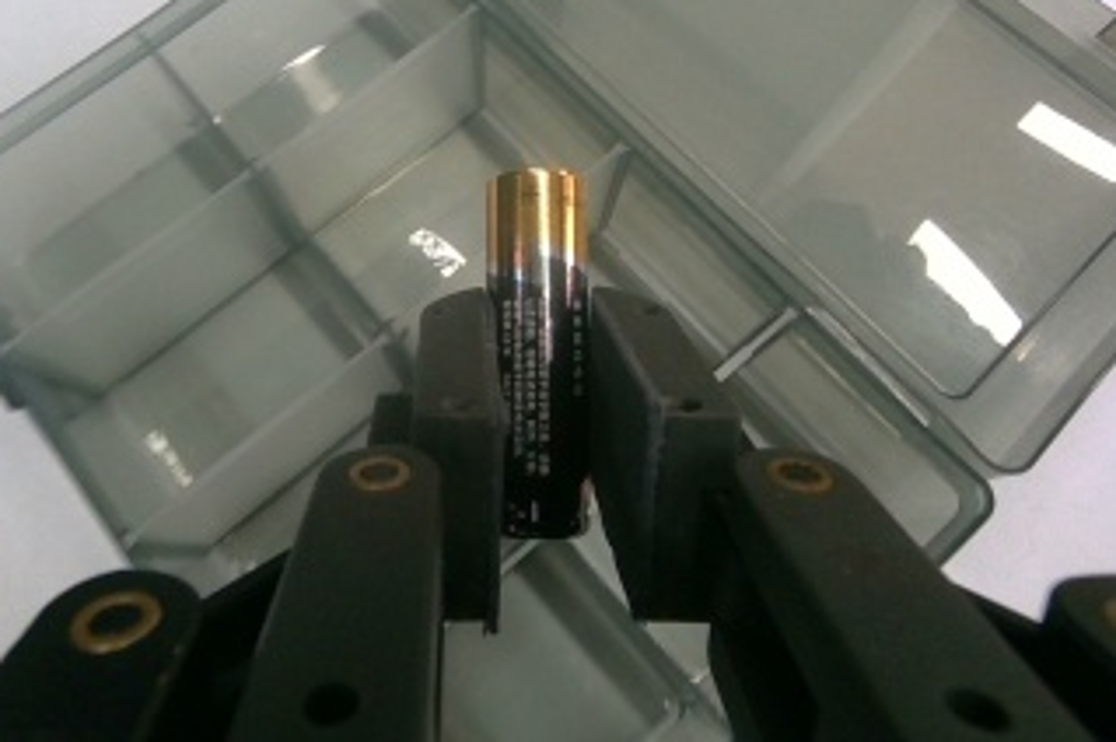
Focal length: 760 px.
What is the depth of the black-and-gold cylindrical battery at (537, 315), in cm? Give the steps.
True size ≈ 5.2 cm
Edges: (537, 169), (537, 537)
Size in the image = 537 - 169 = 368 px
Distance from the camera = focal length * true size / size in the image = 760 * 5.2 / 368 = 10.7 cm
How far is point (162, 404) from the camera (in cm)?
18.8
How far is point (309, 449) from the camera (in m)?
0.171
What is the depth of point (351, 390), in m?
0.158
